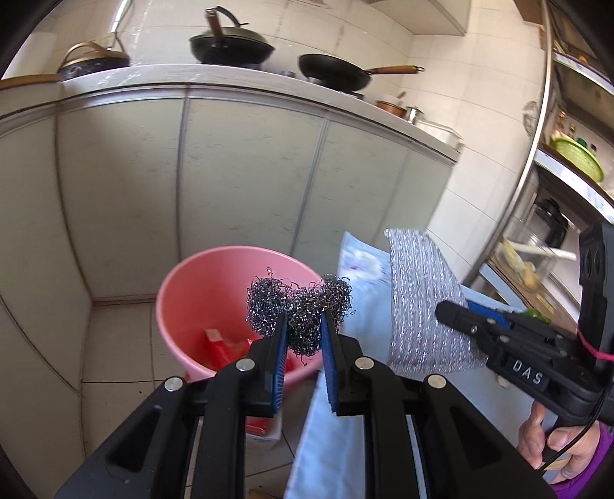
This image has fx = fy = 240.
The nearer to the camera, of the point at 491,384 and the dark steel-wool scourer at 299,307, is the dark steel-wool scourer at 299,307.
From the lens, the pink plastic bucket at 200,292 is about 0.330 m away.
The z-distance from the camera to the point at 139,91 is 0.342 m.
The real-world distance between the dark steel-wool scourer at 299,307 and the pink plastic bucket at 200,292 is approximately 0.247 m.
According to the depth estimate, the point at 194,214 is 0.619 m from the camera.
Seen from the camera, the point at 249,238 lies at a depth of 0.757 m.
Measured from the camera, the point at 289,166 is 0.657 m away.
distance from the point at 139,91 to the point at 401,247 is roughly 0.628 m
